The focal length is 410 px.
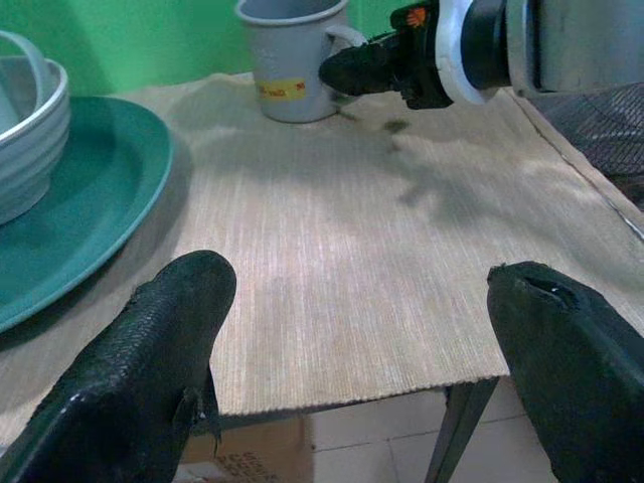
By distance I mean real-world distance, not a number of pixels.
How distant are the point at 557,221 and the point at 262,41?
212mm

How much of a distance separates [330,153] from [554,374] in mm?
230

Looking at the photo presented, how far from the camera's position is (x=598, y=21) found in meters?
0.157

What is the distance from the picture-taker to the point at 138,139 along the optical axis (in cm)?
27.6

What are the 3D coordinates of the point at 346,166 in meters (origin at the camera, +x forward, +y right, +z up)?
(0.273, 0.014, 0.050)

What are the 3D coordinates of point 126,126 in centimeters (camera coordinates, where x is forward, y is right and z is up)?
(28.6, -14.0, 8.1)

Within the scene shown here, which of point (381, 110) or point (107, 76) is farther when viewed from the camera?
point (107, 76)

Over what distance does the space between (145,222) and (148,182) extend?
2.5 cm

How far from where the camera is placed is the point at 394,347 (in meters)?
0.178

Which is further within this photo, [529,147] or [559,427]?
[529,147]

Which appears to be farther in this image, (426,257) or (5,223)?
(5,223)

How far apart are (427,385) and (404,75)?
0.166 m

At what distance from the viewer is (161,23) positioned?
34.5cm

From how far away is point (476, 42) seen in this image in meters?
0.197

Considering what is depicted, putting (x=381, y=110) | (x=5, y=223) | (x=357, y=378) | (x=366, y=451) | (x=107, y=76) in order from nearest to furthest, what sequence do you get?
(x=357, y=378) → (x=5, y=223) → (x=381, y=110) → (x=107, y=76) → (x=366, y=451)

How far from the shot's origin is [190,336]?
76 mm

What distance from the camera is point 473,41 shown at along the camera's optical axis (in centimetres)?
19.8

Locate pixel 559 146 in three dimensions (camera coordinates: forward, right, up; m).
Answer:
(0.268, 0.155, 0.063)

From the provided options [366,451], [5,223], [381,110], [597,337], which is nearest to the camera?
[597,337]

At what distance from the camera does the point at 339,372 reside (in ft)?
0.566

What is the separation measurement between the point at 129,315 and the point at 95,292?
0.543 ft

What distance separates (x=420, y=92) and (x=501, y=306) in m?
0.171

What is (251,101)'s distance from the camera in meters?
0.345
